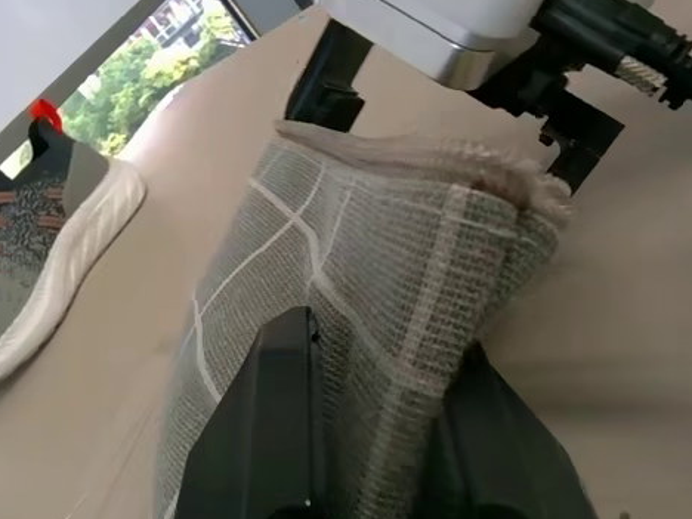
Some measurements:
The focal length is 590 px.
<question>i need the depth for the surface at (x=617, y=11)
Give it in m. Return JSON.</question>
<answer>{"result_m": 0.103}</answer>
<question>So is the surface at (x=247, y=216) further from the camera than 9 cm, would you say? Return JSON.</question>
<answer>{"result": true}</answer>
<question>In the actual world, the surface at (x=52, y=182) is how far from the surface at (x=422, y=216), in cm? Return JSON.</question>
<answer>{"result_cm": 41.9}</answer>
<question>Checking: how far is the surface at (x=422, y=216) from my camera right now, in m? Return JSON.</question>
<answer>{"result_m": 0.067}</answer>
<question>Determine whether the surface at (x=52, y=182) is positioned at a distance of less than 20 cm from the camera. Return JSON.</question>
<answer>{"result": false}</answer>
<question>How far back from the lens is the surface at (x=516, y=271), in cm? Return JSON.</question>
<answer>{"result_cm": 7.0}</answer>
